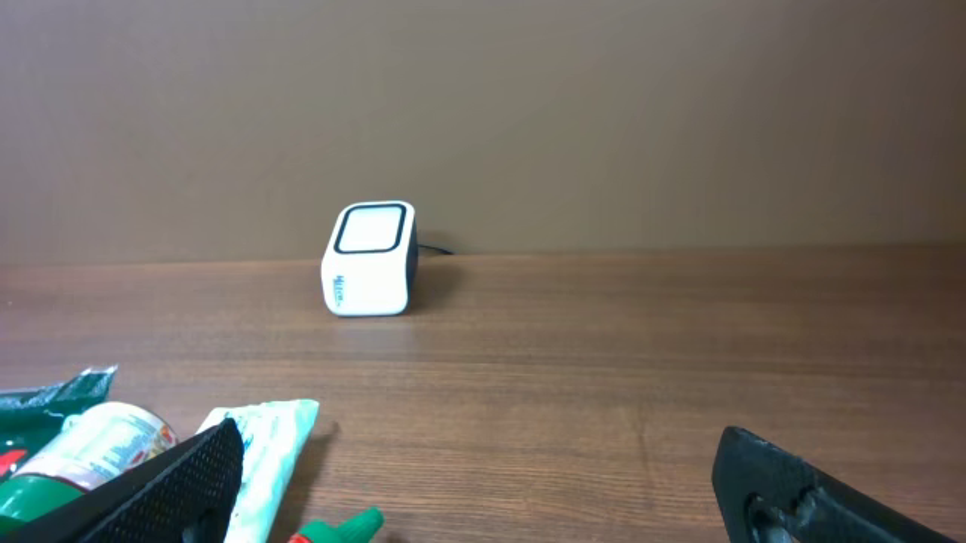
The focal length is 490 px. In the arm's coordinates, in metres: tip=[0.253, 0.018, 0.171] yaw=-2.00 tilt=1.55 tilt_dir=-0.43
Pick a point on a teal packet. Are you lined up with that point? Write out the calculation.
Teal packet: at (35, 408)
Where the gripper would land if lowered vertically: below the picture
Offset right in the picture ≈ -0.354 m
Offset up in the picture ≈ 0.220 m
Picture right, in the arm's axes = (cos(yaw), sin(yaw)) = (cos(-2.00), sin(-2.00)) = (-0.416, -0.909)
Picture up, in the arm's axes = (-sin(yaw), cos(yaw)) = (0.909, -0.416)
Move = offset right × picture right + offset up × picture up = -0.354 × (-0.416, -0.909) + 0.220 × (0.909, -0.416) = (0.347, 0.230) m
New position = tip + move = (0.253, 0.018) + (0.347, 0.230) = (0.600, 0.248) m
Length of the move = √(0.347² + 0.230²) = 0.416 m
Lined up (within 0.02 m)? 0.416 ≥ 0.02, so no
